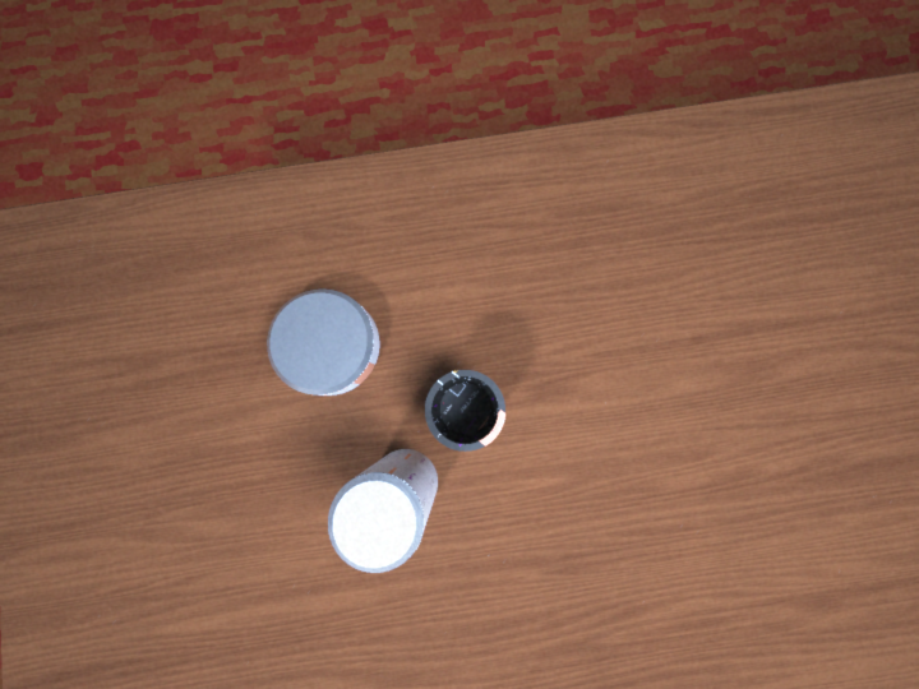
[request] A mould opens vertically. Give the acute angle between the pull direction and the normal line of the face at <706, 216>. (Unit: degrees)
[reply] 0°.
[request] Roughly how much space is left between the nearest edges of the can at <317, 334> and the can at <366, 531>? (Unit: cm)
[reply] 6.2 cm.
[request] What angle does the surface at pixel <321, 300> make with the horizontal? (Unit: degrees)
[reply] 0°.
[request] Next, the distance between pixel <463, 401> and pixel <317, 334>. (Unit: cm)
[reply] 13.0 cm.
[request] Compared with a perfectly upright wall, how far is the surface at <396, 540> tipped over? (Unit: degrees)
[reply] 90°.
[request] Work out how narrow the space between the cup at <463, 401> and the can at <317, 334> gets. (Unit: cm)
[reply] 5.8 cm.
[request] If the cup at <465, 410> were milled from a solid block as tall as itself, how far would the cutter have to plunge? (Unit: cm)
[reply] 7.3 cm.
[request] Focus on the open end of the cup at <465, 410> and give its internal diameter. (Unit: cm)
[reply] 4.5 cm.
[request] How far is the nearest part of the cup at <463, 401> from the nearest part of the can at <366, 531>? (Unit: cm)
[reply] 2.4 cm.
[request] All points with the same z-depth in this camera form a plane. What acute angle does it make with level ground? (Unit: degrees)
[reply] 7°.
